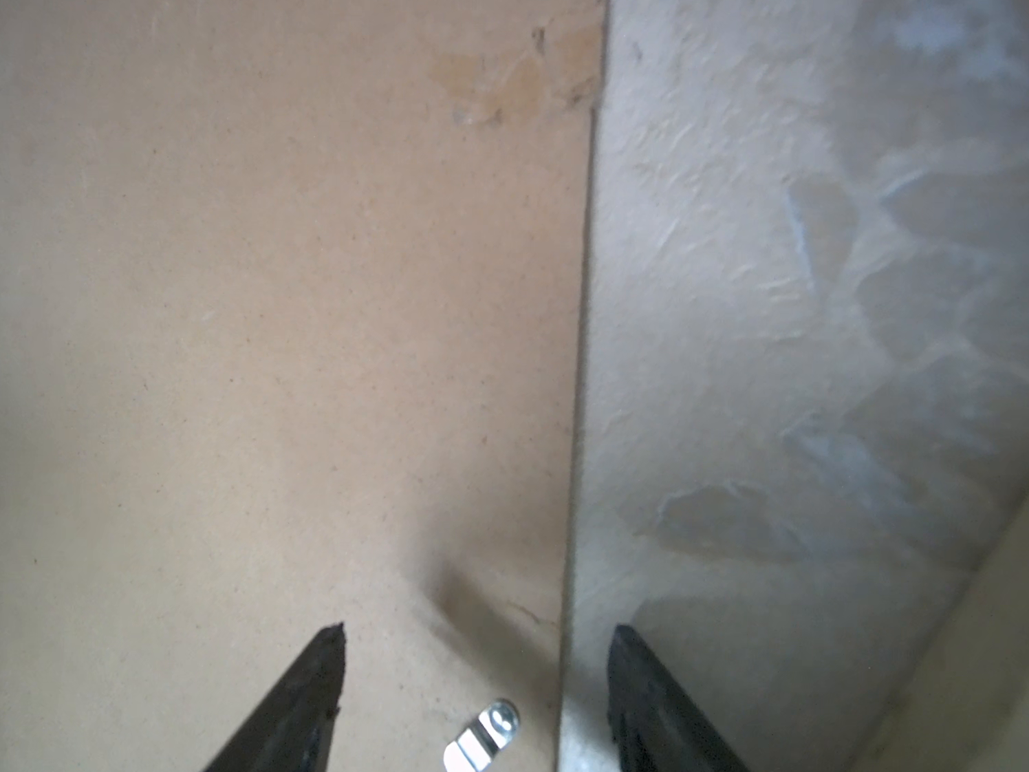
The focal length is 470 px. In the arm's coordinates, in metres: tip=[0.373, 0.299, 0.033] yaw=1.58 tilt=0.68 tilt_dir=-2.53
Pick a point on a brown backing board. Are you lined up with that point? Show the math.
Brown backing board: at (260, 428)
Going straight down, the gripper lands at: (499, 630)
Error right in the picture ≈ -0.077 m
Error up in the picture ≈ 0.045 m
Picture right, in the arm's axes = (cos(yaw), sin(yaw)) = (cos(1.58), sin(1.58)) = (-0.009, 1.000)
Picture up, in the arm's axes = (-sin(yaw), cos(yaw)) = (-1.000, -0.009)
Move = error right × picture right + error up × picture up = -0.077 × (-0.009, 1.000) + 0.045 × (-1.000, -0.009) = (-0.044, -0.077) m
Target = tip + move = (0.373, 0.299) + (-0.044, -0.077) = (0.329, 0.222) m
Length of the move = √((-0.044)² + (-0.077)²) = 0.089 m
Lined up (within 0.02 m)? 0.089 ≥ 0.02, so no
